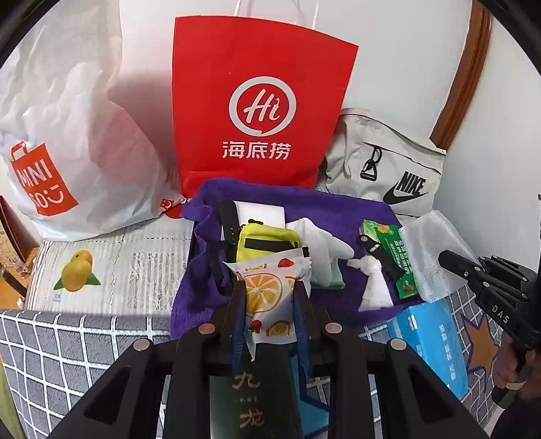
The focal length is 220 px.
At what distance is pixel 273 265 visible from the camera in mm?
127

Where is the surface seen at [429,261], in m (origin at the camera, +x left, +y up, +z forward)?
(-0.168, -0.041, 0.179)

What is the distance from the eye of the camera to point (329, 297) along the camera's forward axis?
0.250 meters

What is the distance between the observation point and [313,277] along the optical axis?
0.767 ft

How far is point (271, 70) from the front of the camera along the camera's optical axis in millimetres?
210

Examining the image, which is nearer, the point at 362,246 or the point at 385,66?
the point at 362,246

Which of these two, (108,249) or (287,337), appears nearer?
(287,337)

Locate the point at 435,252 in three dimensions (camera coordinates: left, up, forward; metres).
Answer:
(-0.172, -0.031, 0.175)

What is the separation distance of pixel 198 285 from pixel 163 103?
291 millimetres

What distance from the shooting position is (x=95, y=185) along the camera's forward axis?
172mm

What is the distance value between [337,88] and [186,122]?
0.200 meters

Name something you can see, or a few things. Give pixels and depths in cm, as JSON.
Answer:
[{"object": "fruit-print sachet", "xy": [272, 291], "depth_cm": 11.3}, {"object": "green packet", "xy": [402, 258], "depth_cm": 28.3}, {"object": "white glove", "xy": [323, 248], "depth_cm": 23.7}, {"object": "purple towel", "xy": [328, 206], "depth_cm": 35.0}, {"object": "yellow pouch", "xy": [268, 240], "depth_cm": 23.2}, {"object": "red paper bag", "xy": [261, 108], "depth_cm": 24.6}]

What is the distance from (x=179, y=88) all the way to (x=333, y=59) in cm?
19.0

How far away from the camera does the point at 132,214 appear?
0.795 feet

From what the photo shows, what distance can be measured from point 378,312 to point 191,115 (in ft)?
1.072

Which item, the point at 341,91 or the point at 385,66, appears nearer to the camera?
the point at 341,91

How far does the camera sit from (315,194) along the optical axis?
0.341 meters

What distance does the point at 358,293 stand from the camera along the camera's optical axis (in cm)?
26.0
